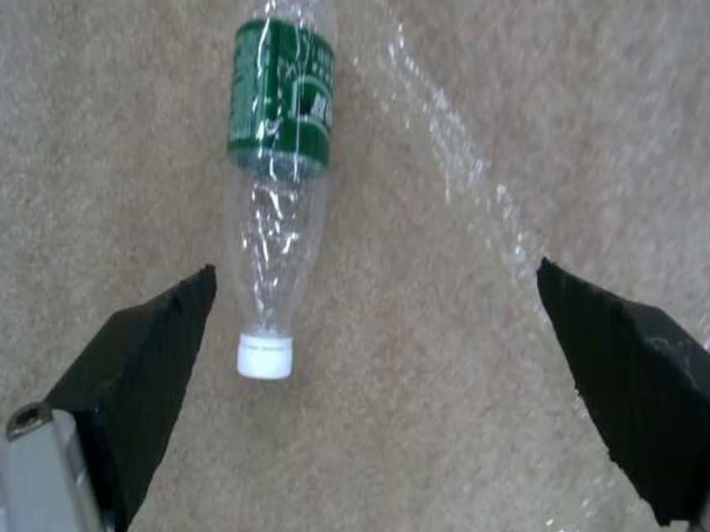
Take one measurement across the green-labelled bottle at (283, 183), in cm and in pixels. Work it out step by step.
Physical size ≈ 5.6 cm
Edges: (232, 181), (328, 185)
Apparent size = √((328 − 232)² + (185 − 181)²) = 96 px
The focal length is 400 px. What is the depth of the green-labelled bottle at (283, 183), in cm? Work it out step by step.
Distance from the camera = focal length × physical size ÷ apparent size = 400 × 5.6 ÷ 96 = 23.3 cm
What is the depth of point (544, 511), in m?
0.285
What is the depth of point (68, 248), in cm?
25.8
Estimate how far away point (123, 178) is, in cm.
26.4
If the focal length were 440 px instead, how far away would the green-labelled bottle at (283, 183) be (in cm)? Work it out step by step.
Distance from the camera = focal length × physical size ÷ apparent size = 440 × 5.6 ÷ 96 = 25.7 cm
